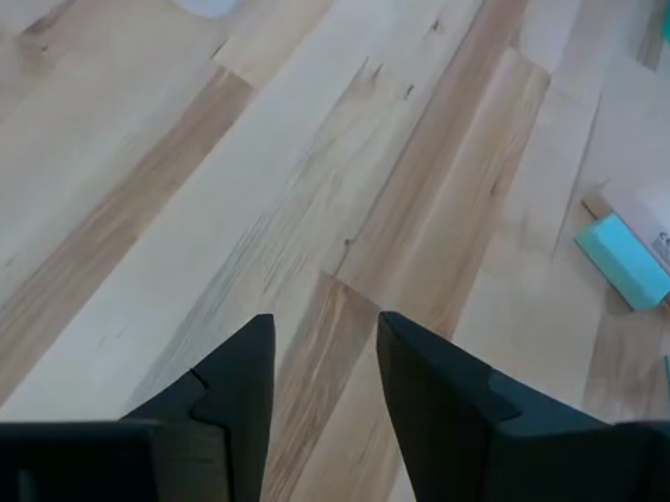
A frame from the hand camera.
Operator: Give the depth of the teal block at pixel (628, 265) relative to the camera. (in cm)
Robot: 29cm.
